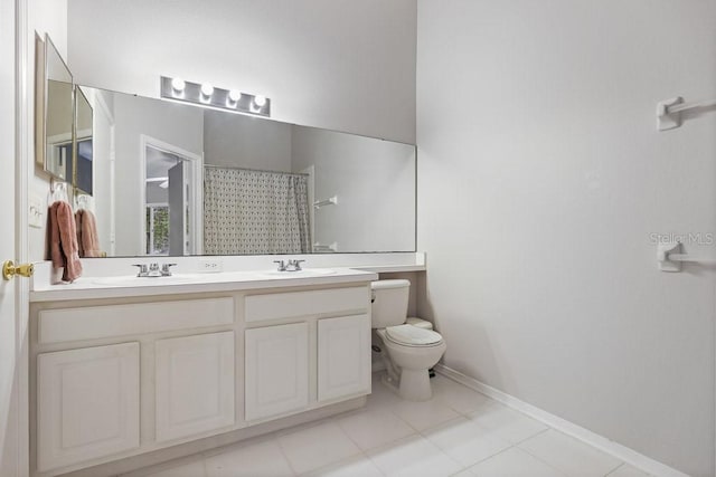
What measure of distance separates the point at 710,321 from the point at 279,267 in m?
2.03

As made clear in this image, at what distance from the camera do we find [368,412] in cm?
205

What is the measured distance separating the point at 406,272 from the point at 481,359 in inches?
32.6

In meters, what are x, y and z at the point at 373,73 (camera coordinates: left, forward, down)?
(-0.12, 2.71, -1.28)

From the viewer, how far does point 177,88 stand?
6.54 feet

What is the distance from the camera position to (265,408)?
1.71 meters

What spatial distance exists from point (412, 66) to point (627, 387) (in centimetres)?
255

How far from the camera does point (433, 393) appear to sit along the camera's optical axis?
7.51ft

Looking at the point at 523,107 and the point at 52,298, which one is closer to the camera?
the point at 52,298

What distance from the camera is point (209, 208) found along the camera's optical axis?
2.10 metres

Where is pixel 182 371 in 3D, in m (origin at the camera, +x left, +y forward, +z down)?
(0.76, 1.52, 0.58)

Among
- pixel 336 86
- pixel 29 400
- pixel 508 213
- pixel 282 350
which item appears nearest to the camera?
pixel 29 400

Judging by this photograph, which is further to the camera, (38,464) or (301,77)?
(301,77)

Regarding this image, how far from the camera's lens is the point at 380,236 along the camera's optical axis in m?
2.72

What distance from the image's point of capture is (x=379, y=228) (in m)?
2.72

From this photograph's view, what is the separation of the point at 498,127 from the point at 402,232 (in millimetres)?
1031

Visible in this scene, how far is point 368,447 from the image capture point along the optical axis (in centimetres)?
171

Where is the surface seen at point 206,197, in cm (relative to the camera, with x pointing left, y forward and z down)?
(91, 209, -25)

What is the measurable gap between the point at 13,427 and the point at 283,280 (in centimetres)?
104

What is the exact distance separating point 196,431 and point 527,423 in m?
1.70

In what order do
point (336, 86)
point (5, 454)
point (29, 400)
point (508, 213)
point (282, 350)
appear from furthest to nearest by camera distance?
point (336, 86) > point (508, 213) > point (282, 350) > point (29, 400) > point (5, 454)

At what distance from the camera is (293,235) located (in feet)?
7.75

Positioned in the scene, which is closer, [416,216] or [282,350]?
[282,350]
